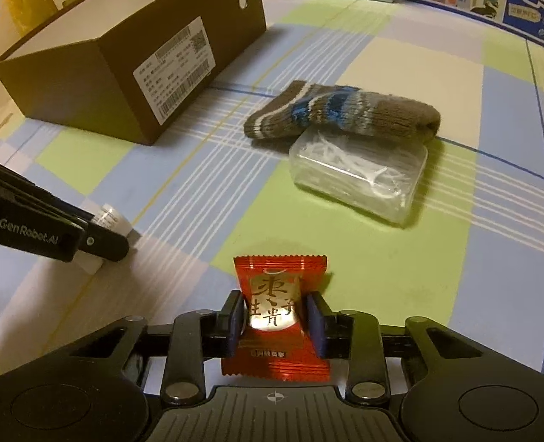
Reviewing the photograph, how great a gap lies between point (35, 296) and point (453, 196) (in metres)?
0.325

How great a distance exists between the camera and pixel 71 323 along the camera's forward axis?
0.182m

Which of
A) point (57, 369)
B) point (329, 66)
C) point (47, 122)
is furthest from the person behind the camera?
point (47, 122)

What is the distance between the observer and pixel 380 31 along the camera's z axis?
0.347 m

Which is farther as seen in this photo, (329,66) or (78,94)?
(329,66)

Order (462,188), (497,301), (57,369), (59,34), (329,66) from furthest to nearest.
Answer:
1. (59,34)
2. (329,66)
3. (462,188)
4. (497,301)
5. (57,369)

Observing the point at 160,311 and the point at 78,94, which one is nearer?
the point at 160,311

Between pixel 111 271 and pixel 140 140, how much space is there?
0.130m

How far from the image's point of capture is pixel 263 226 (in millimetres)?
207

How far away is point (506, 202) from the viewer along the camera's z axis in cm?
18.8

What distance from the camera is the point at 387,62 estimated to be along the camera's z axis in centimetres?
30.1

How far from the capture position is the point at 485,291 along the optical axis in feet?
0.519

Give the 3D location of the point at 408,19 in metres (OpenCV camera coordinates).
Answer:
(0.197, -0.293, 0.365)

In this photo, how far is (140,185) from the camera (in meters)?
0.245

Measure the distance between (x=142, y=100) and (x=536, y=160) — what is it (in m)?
0.346

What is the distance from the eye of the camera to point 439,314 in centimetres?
15.6

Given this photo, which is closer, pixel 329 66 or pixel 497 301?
pixel 497 301

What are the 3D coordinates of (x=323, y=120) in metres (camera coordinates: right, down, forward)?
(0.032, -0.063, 0.191)

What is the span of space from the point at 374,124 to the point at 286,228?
0.277 feet

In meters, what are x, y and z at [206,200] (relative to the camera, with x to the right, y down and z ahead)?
(-0.047, -0.015, 0.226)

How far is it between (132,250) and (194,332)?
0.486ft

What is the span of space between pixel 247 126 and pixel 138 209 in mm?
107

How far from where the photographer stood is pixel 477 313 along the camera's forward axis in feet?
0.498
